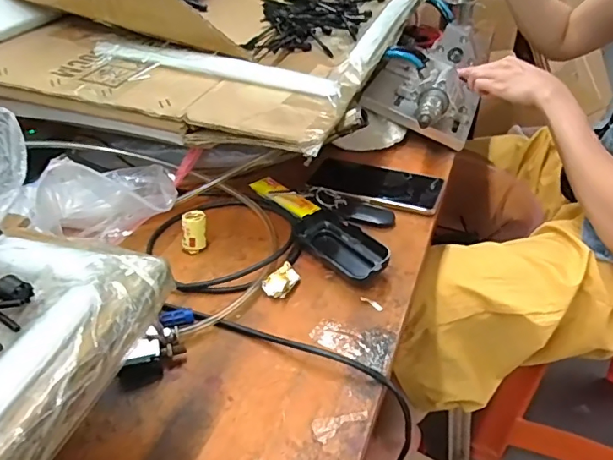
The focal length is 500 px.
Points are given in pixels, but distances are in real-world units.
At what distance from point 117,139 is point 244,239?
254mm

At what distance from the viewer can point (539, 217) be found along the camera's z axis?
2.947 ft

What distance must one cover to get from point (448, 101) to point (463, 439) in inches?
29.24

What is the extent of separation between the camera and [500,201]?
0.971m

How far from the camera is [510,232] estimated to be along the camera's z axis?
0.946m

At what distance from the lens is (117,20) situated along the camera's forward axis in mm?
658

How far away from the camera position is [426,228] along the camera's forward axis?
561 millimetres

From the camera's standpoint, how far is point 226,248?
21.75 inches

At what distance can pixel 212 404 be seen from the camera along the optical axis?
393mm

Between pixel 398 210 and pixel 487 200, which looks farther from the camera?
pixel 487 200

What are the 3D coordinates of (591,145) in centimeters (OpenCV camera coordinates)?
(36.1, -10.7, 62.8)

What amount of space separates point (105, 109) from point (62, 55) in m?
0.135

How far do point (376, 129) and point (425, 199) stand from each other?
121mm

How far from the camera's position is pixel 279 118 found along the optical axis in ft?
1.674

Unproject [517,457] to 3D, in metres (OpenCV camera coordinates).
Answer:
(0.435, 0.470, 1.024)

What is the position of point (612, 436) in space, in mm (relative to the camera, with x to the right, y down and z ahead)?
(704, 475, 1140)

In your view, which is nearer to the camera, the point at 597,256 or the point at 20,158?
the point at 20,158

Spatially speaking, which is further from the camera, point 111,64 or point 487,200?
point 487,200

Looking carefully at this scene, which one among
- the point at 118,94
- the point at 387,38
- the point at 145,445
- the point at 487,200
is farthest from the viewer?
the point at 487,200

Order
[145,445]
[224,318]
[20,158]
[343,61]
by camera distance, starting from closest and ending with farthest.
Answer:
[20,158] → [145,445] → [224,318] → [343,61]

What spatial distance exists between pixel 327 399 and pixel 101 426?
176 millimetres

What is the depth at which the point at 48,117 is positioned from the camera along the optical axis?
64.2cm

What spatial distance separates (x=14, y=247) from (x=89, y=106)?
295 millimetres
